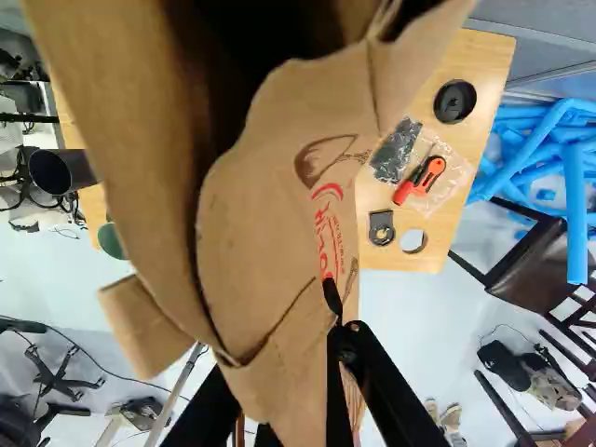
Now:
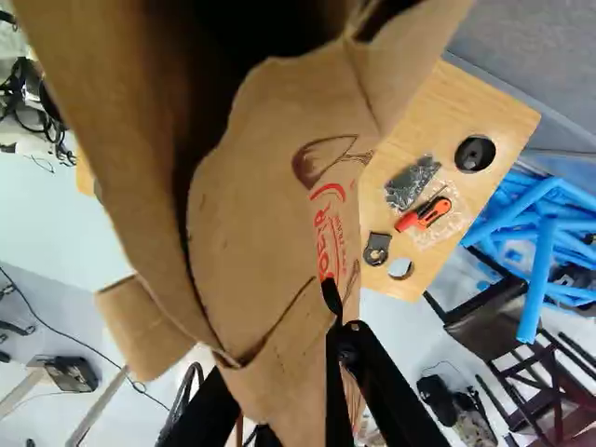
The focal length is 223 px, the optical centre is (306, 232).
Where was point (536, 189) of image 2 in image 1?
[548, 117]
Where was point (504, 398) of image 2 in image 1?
[574, 348]
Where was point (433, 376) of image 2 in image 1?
[494, 342]
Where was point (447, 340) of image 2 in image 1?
[494, 302]
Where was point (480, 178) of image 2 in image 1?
[467, 125]
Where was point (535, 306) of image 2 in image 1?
[580, 243]
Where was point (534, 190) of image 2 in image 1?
[545, 119]
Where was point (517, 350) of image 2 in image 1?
[576, 293]
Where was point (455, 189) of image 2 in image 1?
[445, 144]
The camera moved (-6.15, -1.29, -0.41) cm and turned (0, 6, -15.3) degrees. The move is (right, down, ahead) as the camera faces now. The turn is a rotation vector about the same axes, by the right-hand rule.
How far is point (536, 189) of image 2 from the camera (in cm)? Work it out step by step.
Match in image 1: (548, 117)
Lens distortion: too large to triangulate
Depth by eye: about 105.6 cm
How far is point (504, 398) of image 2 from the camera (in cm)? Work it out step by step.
Match in image 1: (574, 348)
Lens distortion: too large to triangulate
Depth by eye: about 163.5 cm
